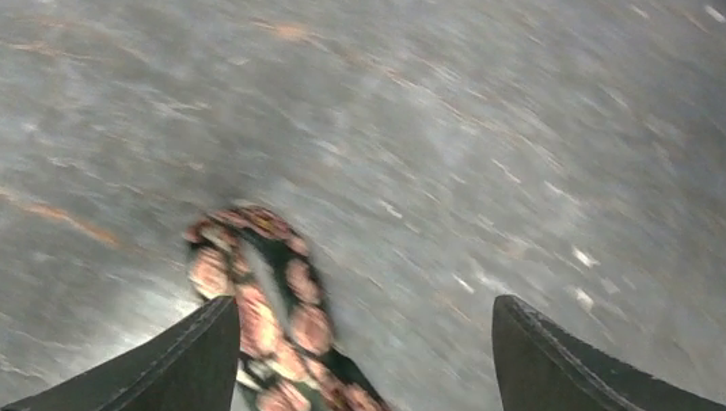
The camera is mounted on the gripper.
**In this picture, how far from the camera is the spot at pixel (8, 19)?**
36.7 cm.

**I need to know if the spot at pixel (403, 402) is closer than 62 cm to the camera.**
Yes.

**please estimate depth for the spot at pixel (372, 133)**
36.4 cm.

